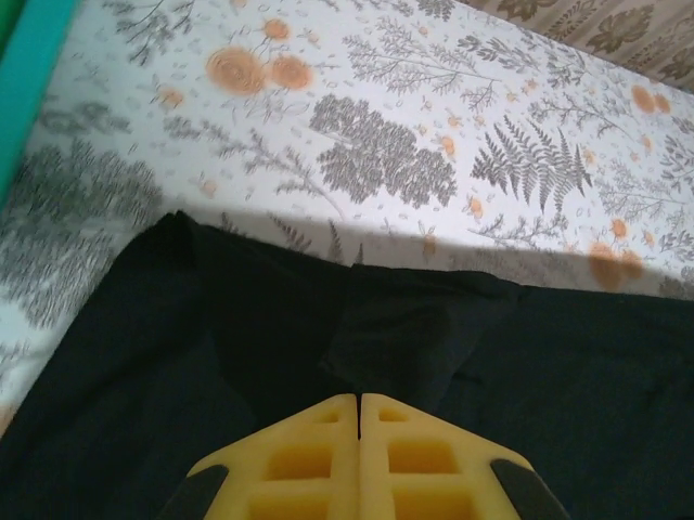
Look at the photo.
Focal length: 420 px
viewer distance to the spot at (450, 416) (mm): 278
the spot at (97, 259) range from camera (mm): 231
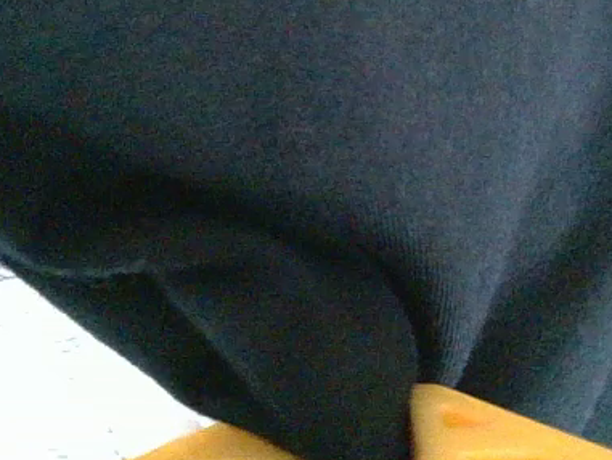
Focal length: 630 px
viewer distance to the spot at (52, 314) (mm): 125
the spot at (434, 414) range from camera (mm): 80
